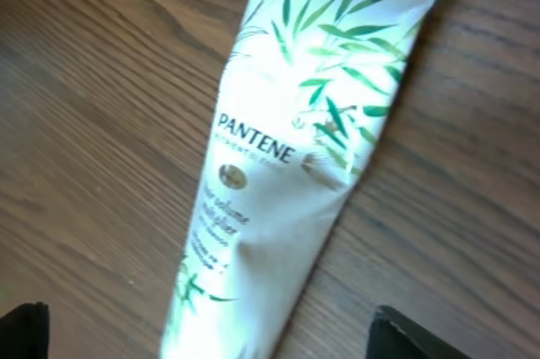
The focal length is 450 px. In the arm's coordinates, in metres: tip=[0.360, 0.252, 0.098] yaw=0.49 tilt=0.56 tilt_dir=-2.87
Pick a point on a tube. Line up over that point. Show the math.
Tube: at (341, 2)
Spot straight below the gripper: (322, 206)
Offset right in the picture ~ 0.000 m
Offset up in the picture ~ 0.069 m
Picture right, in the arm's axes = (cos(yaw), sin(yaw)) = (cos(0.49), sin(0.49)) = (0.882, 0.471)
Picture up, in the arm's axes = (-sin(yaw), cos(yaw)) = (-0.471, 0.882)
Move = offset right * picture right + offset up * picture up = 0.000 * (0.882, 0.471) + 0.069 * (-0.471, 0.882) = (-0.032, 0.061) m
Target = tip + move = (0.360, 0.252) + (-0.032, 0.061) = (0.328, 0.313) m
Length of the move = sqrt((-0.032)**2 + 0.061**2) = 0.069 m
Lined up before the move (within 0.02 m)? 0.069 >= 0.02, so no
